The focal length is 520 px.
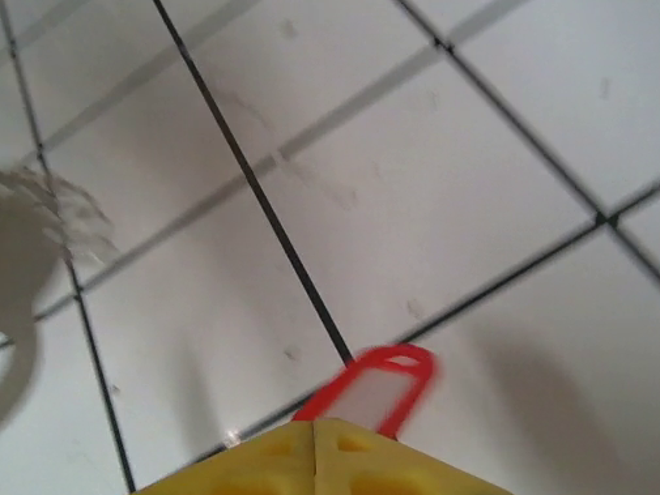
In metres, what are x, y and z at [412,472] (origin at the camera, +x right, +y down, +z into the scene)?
(0.011, 0.031, 0.071)

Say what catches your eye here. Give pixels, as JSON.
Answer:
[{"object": "key", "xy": [371, 388]}]

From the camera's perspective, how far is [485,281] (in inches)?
7.20

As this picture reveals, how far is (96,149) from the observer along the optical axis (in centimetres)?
27.0

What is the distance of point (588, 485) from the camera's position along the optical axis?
15.3 centimetres

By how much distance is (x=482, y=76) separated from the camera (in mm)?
212

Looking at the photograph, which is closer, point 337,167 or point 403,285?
point 403,285

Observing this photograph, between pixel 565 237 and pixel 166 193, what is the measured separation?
172 mm

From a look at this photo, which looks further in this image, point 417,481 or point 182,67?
point 182,67

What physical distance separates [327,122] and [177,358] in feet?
0.394

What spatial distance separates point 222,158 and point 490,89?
0.120 metres

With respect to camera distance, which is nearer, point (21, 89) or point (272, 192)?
point (272, 192)

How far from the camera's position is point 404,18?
0.772ft

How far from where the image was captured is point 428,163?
206 mm

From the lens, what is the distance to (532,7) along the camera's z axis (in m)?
0.217

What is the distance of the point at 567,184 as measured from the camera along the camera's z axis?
186 mm

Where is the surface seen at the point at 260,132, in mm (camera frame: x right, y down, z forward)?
(-32, -53, 238)

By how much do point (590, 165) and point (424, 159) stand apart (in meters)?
0.059
